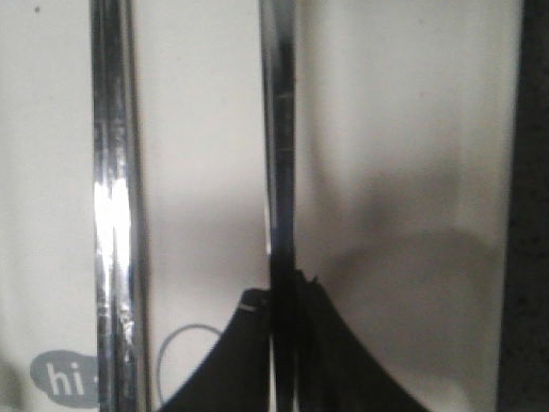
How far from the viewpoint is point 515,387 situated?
12.8 cm

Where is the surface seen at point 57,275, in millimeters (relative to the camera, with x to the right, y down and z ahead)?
(-62, 20, 153)

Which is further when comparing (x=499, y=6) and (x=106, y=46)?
(x=106, y=46)

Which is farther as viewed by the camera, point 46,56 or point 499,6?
point 46,56

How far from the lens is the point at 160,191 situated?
0.139 meters

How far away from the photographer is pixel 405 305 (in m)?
0.129

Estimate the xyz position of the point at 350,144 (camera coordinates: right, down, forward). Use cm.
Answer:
(1.8, -1.5, 12.5)

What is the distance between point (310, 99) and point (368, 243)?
3.8 centimetres

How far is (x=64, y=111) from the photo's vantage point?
5.57 inches

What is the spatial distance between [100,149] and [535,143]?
107 mm

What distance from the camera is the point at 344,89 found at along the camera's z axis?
12.2cm

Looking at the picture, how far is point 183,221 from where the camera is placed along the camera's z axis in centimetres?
14.0

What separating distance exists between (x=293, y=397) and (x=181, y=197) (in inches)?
2.23

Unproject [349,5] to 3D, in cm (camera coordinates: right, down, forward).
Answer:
(1.7, -4.5, 11.8)

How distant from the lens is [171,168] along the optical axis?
0.137 metres

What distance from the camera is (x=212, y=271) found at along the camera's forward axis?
141 millimetres

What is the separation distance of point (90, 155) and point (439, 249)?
0.094 metres

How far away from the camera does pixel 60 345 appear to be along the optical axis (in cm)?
15.7

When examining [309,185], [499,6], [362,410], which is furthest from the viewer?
[309,185]

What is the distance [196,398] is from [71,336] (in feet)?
0.311

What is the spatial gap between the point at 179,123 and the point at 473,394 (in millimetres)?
98

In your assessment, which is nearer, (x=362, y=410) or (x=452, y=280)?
(x=362, y=410)

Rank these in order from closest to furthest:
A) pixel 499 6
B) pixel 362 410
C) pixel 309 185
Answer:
pixel 362 410 < pixel 499 6 < pixel 309 185
